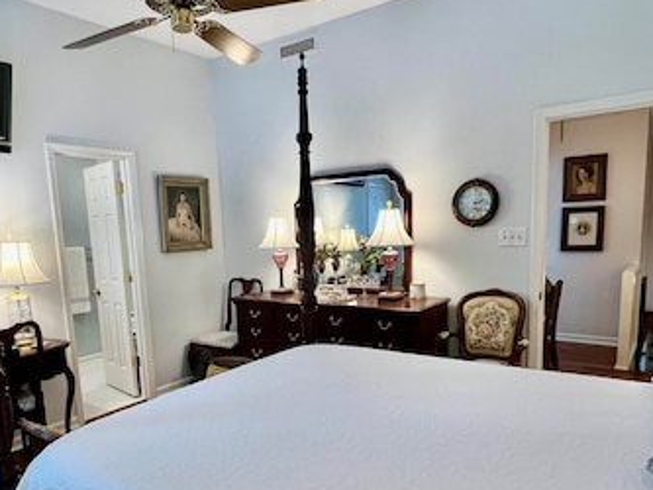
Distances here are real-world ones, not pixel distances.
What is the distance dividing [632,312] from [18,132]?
511 centimetres

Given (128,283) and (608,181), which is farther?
(608,181)

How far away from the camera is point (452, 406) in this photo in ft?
5.26

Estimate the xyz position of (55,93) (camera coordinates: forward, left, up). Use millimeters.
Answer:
(3434, 1815, 988)

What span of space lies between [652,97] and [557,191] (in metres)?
2.73

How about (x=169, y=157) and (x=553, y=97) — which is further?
(x=169, y=157)

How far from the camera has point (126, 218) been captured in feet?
12.9

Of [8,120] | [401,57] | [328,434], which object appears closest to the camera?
[328,434]

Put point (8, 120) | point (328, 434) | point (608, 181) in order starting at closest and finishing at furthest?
1. point (328, 434)
2. point (8, 120)
3. point (608, 181)

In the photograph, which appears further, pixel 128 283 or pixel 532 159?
pixel 128 283

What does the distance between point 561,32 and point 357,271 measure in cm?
197

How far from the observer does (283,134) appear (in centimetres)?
429

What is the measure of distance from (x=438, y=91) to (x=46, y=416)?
3.39 metres

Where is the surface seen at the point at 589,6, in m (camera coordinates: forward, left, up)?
(3.17, -1.46, 1.31)

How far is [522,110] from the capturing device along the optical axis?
3.39 m

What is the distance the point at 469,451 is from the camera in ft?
4.26

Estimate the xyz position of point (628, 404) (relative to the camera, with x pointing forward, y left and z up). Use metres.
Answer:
(1.62, -0.94, -0.51)

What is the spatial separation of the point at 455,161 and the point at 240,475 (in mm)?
2893

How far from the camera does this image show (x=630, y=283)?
15.8ft

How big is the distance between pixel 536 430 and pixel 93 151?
3.38 meters

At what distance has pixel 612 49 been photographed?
3127 millimetres

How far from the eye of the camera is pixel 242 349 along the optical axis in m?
4.10

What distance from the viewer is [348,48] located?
3.96m
